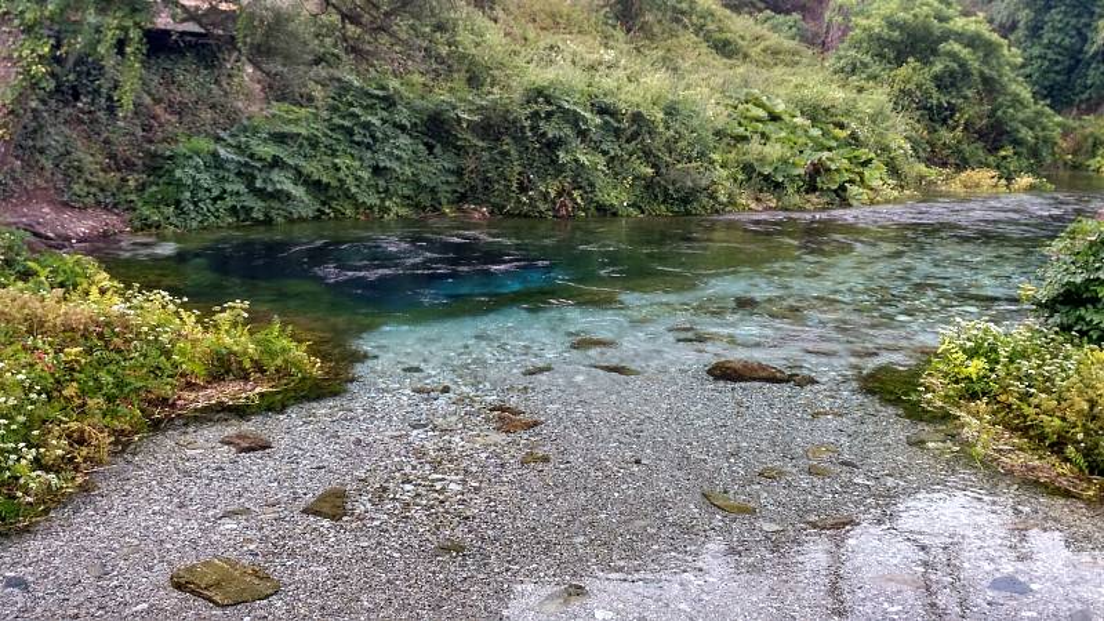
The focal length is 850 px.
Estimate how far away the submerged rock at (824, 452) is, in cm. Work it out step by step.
Edges: (806, 453), (839, 450)
Real size ≈ 23.3 cm
Size in pixels = sqrt((839 - 806)^2 + (453 - 450)^2) = 33 px
Distance = focal length * real size / size in pixels = 850 * 23.3 / 33 = 600.2 cm
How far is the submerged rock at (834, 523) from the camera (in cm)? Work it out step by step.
Edges: (807, 524), (856, 521)
Real size ≈ 28.9 cm
Size in pixels = sqrt((856 - 807)^2 + (524 - 521)^2) = 49 px
Distance = focal length * real size / size in pixels = 850 * 28.9 / 49 = 501.3 cm
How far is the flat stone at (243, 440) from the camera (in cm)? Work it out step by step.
Edges: (223, 444), (267, 438)
Real size ≈ 31.7 cm
Size in pixels = sqrt((267 - 223)^2 + (444 - 438)^2) = 44 px
Distance = focal length * real size / size in pixels = 850 * 31.7 / 44 = 612.4 cm
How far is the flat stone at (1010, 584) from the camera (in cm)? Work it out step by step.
Edges: (989, 583), (1032, 590)
Real size ≈ 22.8 cm
Size in pixels = sqrt((1032 - 989)^2 + (590 - 583)^2) = 44 px
Distance = focal length * real size / size in pixels = 850 * 22.8 / 44 = 440.5 cm
